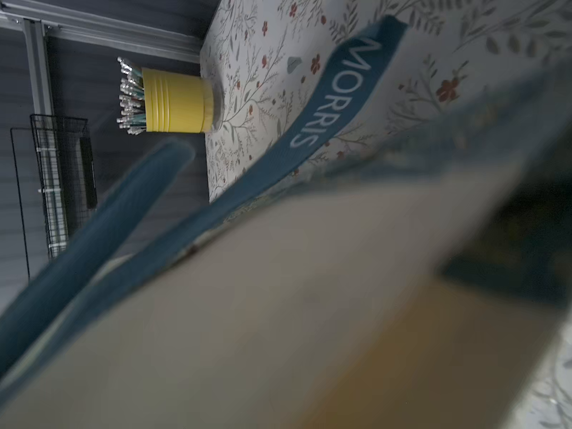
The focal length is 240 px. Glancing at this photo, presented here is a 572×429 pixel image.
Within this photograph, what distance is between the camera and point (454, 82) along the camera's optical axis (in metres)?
0.152

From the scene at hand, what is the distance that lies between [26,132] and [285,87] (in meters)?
0.627

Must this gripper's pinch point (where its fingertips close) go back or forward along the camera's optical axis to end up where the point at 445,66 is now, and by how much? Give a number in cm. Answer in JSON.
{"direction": "forward", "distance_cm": 5.9}

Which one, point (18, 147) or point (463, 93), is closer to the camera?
point (463, 93)

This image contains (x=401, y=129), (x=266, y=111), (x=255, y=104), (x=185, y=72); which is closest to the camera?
(x=401, y=129)

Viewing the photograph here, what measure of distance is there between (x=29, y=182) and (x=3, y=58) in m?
0.254

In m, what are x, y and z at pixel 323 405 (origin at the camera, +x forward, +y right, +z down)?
(0.063, 0.009, 0.046)

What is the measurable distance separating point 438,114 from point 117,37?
753 mm

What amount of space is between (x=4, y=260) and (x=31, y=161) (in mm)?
221

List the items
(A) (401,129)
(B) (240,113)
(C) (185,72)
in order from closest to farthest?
(A) (401,129), (B) (240,113), (C) (185,72)

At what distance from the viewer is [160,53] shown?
63.9 centimetres

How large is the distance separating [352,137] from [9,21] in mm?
772

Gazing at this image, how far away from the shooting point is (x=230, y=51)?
1.482 feet

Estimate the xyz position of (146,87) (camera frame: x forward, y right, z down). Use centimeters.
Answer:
(42.3, -26.0, -21.9)

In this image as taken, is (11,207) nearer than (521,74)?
No

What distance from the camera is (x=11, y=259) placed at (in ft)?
1.690

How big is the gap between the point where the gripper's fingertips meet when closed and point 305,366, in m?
0.023

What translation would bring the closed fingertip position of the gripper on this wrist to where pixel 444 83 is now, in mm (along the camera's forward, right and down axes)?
(60, 104, -126)

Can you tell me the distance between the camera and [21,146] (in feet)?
1.654

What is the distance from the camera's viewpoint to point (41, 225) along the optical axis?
53.5cm

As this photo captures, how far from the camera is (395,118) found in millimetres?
186

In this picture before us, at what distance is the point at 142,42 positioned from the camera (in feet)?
1.964

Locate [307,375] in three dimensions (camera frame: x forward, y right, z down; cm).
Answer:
(7.6, 0.6, 4.6)

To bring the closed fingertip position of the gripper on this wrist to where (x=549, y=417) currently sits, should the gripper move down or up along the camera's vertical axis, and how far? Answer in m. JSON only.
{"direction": "down", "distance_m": 0.046}

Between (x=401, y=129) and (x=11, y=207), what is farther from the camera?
(x=11, y=207)

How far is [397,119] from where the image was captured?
18.4 cm
